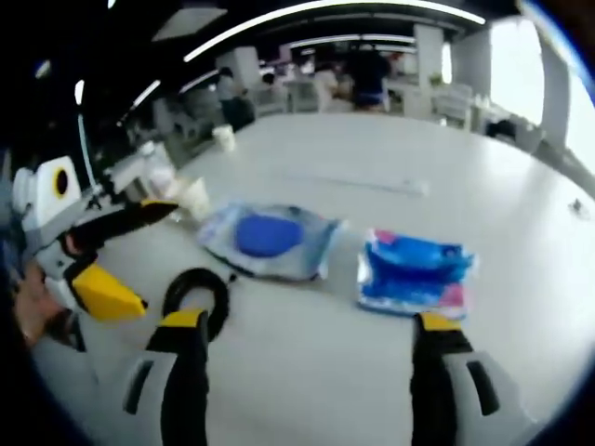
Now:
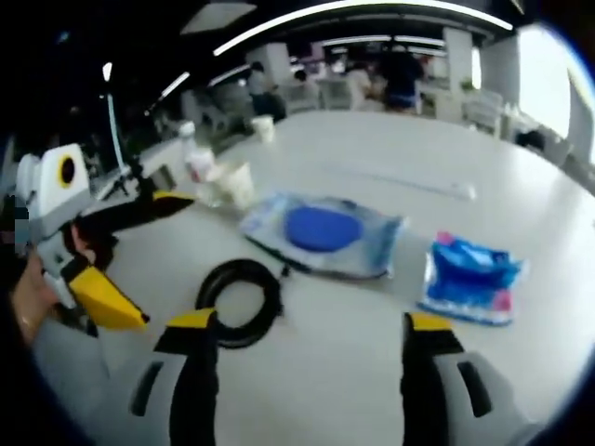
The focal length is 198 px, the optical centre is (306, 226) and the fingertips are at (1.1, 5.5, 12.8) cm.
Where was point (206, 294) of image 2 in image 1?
[171, 300]
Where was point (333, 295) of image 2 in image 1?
[274, 296]
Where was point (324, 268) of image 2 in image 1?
[265, 272]
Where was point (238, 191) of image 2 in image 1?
[194, 205]
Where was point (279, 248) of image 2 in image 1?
[227, 256]
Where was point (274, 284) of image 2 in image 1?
[224, 289]
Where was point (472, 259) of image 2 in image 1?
[415, 256]
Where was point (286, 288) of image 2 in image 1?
[233, 292]
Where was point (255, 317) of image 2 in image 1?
[208, 320]
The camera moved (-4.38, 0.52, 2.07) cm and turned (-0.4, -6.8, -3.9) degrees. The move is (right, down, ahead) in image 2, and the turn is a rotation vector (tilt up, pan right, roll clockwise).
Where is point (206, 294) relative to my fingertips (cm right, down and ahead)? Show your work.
In image 1: (171, 300)
Lens distortion: too large to triangulate
Depth by eye ≈ 20.7 cm
Right of the camera ≈ -12.0 cm
Down from the camera ≈ 8.2 cm
From the fingertips = (right, down, depth) - fingertips = (-12.0, 8.2, 20.7) - (1.1, 5.5, 12.8) = (-13.1, 2.7, 7.9) cm
Would the fingertips close on that exact spot? no
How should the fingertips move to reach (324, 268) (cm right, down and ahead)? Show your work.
In image 1: (265, 272)
Lens distortion: small
Without the rotation = (265, 272) rotated by (0.4, 6.8, 3.9) degrees = (286, 268)
Disparity in x = 286 - 324 = -38 px
Pixels from centre = 286 - 306 = -20 px
Depth = (focal length * move right - pixels from centre * move ahead) / disparity = (198 * (-4.38) - (-20) * 2.07) / (-38) = (-867.24 - (-41.4)) / (-38) = -825.84 / (-38) = 21.7 cm
Right of the camera ≈ 2.1 cm
Down from the camera ≈ 4.7 cm
From the fingertips = (right, down, depth) - fingertips = (2.1, 4.7, 21.7) - (1.1, 5.5, 12.8) = (1.0, -0.8, 8.9) cm
Would the fingertips close on that exact spot? no
